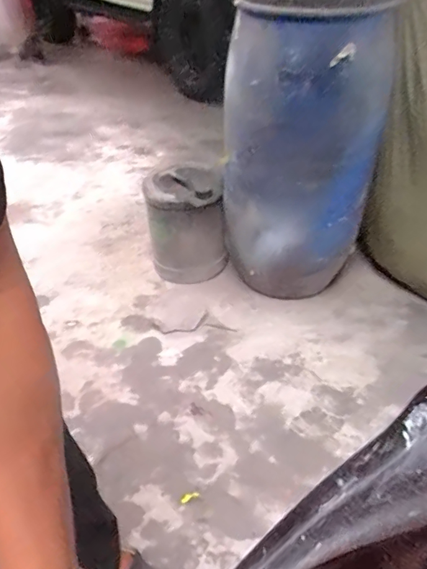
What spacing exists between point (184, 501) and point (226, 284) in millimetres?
776

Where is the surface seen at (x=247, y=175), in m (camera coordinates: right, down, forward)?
(0.102, -0.332, 1.354)

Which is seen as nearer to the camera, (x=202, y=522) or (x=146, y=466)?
(x=202, y=522)

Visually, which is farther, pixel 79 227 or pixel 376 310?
pixel 79 227

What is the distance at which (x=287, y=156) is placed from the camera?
1315 millimetres

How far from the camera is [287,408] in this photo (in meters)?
1.273

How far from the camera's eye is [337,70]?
1100 millimetres

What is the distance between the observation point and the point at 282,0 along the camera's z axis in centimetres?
103.7

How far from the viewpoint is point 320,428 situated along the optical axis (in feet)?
4.006

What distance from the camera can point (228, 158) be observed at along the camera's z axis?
1397mm

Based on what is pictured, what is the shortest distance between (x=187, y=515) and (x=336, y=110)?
3.573 feet

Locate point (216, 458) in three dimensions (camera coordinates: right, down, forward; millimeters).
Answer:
(9, 458, 1176)

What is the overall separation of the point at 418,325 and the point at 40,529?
4.875 feet

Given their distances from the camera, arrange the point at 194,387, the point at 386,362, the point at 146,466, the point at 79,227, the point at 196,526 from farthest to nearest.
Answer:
the point at 79,227, the point at 386,362, the point at 194,387, the point at 146,466, the point at 196,526

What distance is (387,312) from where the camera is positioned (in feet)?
5.093

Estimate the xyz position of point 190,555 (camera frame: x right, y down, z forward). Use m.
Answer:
(-0.050, 0.602, 0.991)

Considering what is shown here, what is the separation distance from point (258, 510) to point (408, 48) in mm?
1301

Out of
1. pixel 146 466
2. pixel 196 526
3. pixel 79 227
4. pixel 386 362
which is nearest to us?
pixel 196 526

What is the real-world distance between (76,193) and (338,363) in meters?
1.523

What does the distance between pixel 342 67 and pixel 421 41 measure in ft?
0.914

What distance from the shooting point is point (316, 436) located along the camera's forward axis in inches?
47.44

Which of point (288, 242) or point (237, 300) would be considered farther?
point (237, 300)

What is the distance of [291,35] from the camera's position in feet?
3.373
